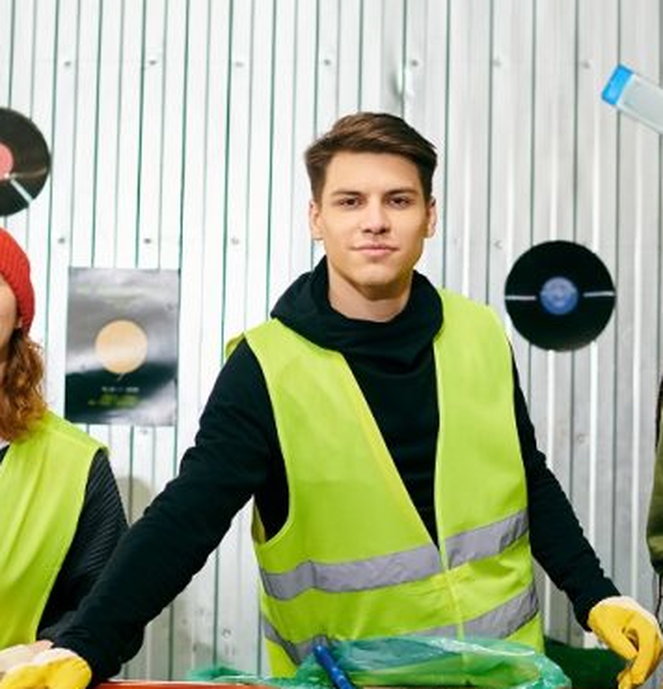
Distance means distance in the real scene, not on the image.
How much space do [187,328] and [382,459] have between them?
5.14ft

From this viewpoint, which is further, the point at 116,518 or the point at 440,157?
the point at 440,157

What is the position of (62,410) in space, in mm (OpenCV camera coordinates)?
(-733, 181, 3544)

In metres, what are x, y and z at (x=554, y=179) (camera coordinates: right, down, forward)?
(0.60, -0.45, 3.56)

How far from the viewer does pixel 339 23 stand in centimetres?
361

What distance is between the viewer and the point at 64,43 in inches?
141

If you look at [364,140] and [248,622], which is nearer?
[364,140]

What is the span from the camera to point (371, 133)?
212 cm

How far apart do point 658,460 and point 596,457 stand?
4.07 feet

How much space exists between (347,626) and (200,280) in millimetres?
1617

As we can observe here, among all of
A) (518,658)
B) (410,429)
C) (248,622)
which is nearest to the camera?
(518,658)

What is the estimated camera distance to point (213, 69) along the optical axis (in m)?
3.59

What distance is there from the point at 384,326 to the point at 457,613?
48cm

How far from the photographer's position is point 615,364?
3.54 m

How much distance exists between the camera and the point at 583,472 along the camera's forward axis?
11.5ft

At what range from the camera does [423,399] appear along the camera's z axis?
7.00ft

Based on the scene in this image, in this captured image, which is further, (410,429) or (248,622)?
(248,622)

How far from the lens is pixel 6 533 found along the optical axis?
224 cm

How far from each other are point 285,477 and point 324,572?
0.17m

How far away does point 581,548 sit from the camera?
2.12 metres

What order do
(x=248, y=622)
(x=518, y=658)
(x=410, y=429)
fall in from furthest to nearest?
1. (x=248, y=622)
2. (x=410, y=429)
3. (x=518, y=658)

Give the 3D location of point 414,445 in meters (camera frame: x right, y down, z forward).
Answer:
(0.13, 0.17, 2.11)

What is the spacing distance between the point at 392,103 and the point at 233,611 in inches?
56.9
